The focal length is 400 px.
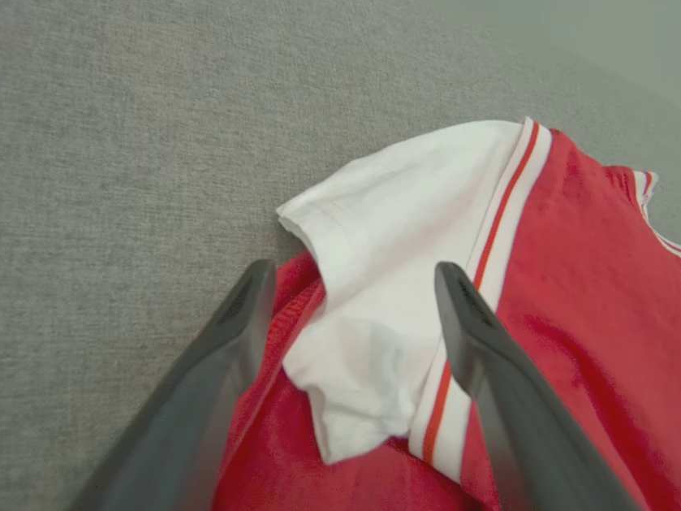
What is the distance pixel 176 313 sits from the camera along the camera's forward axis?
12.3 cm

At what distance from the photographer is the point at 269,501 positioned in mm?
111

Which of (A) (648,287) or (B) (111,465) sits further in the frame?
(A) (648,287)

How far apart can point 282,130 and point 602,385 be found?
0.171 m

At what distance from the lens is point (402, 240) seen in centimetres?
15.1

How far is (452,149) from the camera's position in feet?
0.556

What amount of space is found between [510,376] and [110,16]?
7.41 inches

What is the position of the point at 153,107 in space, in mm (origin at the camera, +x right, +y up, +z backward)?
(-69, 55, -145)

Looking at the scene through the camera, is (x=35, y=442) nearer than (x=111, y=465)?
No

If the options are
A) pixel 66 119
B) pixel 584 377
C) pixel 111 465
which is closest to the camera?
pixel 111 465

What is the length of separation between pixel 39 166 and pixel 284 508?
0.416ft

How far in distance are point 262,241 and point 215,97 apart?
6.5 centimetres

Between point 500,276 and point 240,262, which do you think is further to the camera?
point 500,276

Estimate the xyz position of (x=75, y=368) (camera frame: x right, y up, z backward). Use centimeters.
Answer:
(-7.2, -3.1, -10.7)

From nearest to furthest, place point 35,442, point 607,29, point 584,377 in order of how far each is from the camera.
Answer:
point 35,442, point 584,377, point 607,29

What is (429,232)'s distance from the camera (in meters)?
0.160

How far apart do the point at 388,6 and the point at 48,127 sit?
213 millimetres

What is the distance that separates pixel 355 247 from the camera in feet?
0.455

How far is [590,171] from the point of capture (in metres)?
0.198

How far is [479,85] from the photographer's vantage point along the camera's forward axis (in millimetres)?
253

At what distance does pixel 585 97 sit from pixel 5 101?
39.2 centimetres

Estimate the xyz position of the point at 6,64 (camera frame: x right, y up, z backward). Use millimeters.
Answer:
(-113, 64, -128)

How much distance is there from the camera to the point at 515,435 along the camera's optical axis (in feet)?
0.209
